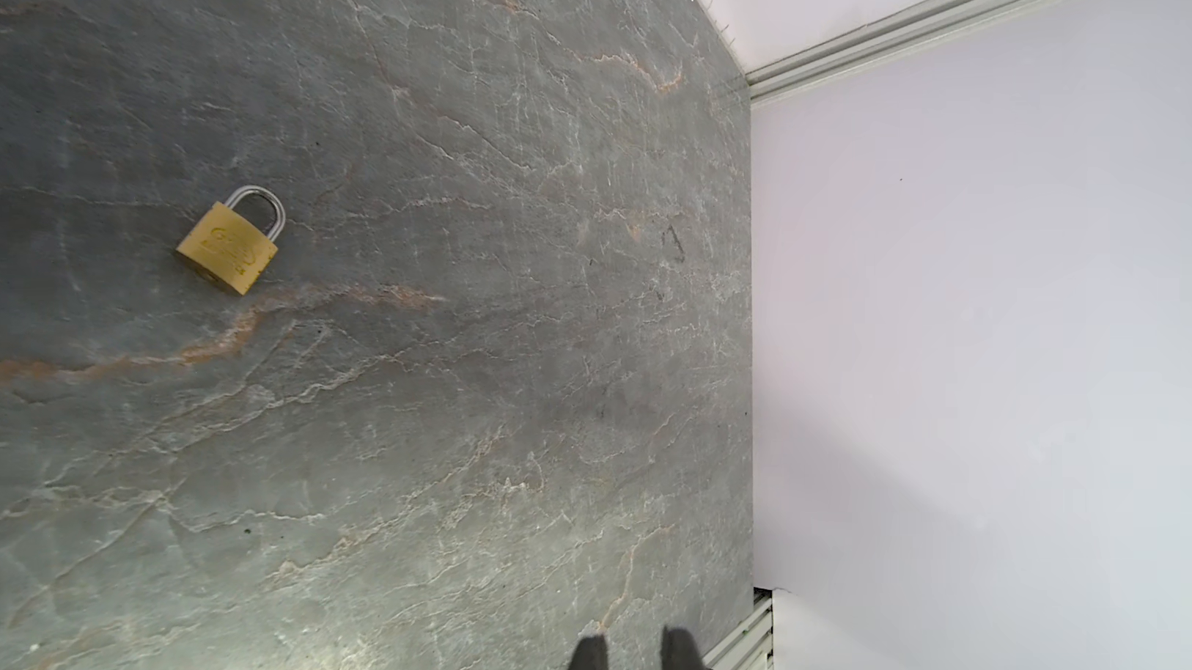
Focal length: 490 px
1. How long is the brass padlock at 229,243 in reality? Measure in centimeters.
4.3 centimeters
